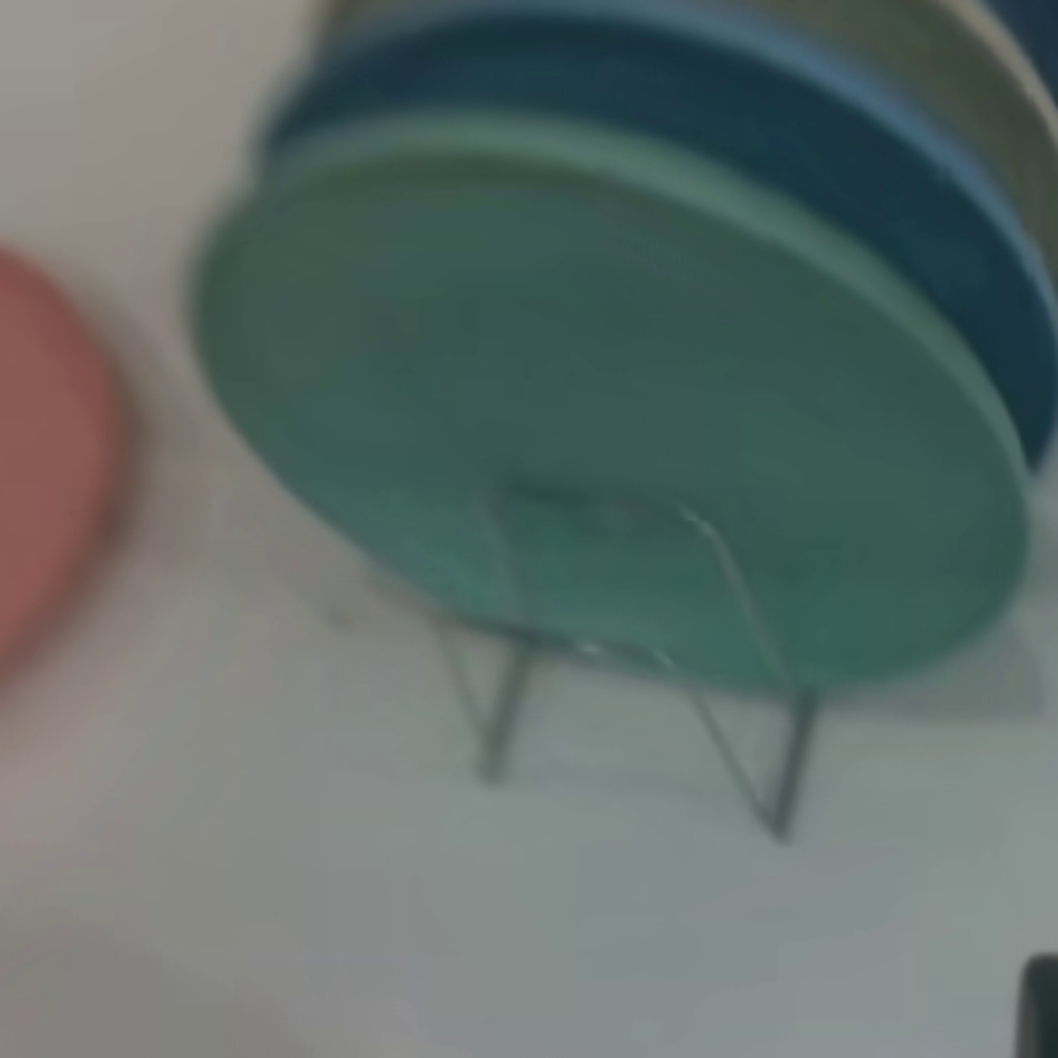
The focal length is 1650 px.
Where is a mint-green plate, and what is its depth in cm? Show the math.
Position in the image: (484, 326)
Opposite edges: (199, 284), (1023, 500)
Span in pixels = √((1023 - 199)² + (500 - 284)²) = 852 px
Physical span ≈ 18.3 cm
Distance from the camera = focal length · physical span / span in pixels = 1650 · 18.3 / 852 = 35.4 cm
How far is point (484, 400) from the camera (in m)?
0.371
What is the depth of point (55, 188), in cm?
56.9
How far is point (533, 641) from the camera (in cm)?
47.5
